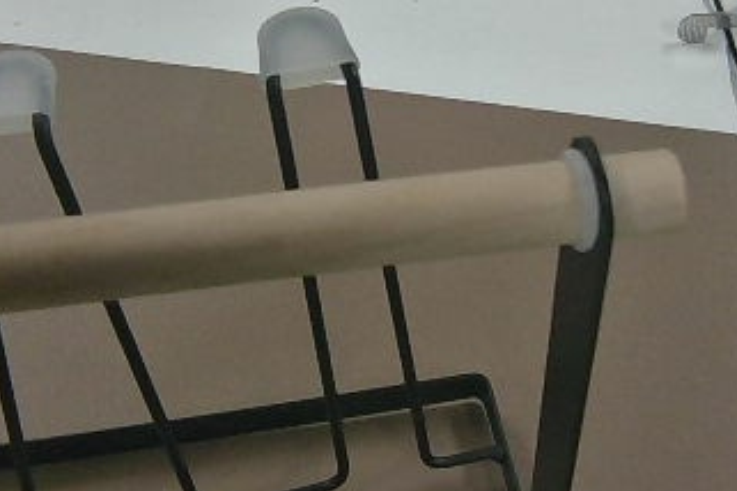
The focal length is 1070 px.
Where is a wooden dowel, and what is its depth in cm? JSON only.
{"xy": [47, 262], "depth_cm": 16.5}
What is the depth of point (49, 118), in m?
0.218
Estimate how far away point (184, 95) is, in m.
0.446
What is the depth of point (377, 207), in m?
0.171
